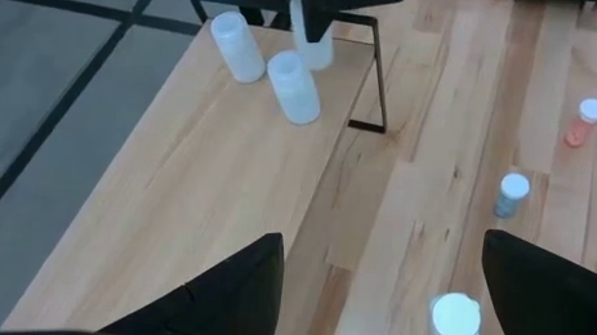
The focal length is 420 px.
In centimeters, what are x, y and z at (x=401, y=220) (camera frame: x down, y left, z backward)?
(6.1, -11.9, -46.9)

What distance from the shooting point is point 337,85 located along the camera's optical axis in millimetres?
394

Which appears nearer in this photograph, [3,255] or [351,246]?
[351,246]

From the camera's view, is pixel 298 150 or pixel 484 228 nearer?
pixel 298 150

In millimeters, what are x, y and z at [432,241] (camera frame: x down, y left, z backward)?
(82, -149, -448)

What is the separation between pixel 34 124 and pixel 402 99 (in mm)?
1790

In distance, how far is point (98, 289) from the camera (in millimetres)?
346

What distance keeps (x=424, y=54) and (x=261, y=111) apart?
0.300 meters

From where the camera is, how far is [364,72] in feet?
1.296

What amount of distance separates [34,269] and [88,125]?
59.0 cm

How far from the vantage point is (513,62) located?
0.540 metres

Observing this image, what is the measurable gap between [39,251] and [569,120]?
1646mm

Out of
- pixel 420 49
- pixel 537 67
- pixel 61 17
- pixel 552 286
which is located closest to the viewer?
pixel 552 286

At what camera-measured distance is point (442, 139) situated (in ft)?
1.665

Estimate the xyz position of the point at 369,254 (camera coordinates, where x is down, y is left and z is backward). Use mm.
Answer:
(97, -80, -459)

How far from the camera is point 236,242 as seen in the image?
13.33 inches

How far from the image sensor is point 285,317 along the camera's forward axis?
44.7 centimetres

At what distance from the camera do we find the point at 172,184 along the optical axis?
38.1 cm

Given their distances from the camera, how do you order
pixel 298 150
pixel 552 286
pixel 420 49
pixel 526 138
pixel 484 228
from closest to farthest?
pixel 552 286
pixel 298 150
pixel 484 228
pixel 526 138
pixel 420 49

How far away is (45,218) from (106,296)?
146.2 centimetres

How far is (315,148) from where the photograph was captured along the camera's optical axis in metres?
0.365

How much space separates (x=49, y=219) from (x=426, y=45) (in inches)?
59.41

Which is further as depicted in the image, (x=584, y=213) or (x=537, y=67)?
(x=537, y=67)
